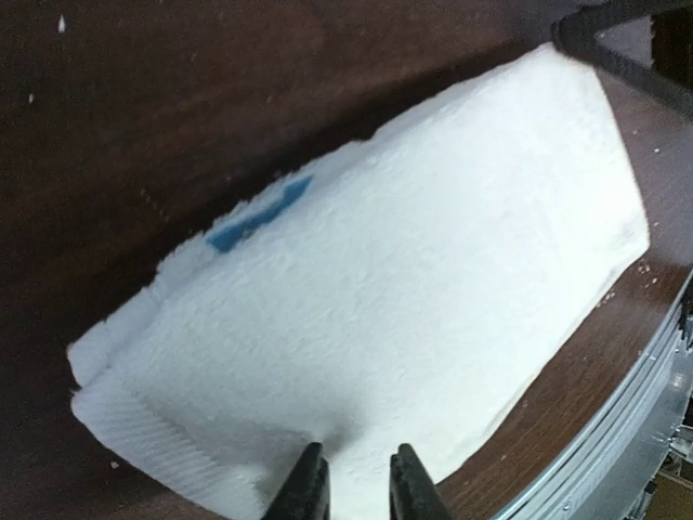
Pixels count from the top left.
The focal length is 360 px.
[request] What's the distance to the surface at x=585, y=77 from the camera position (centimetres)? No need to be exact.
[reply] 14 cm
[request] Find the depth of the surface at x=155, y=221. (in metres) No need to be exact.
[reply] 0.08 m
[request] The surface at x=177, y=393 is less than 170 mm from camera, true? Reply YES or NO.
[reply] YES
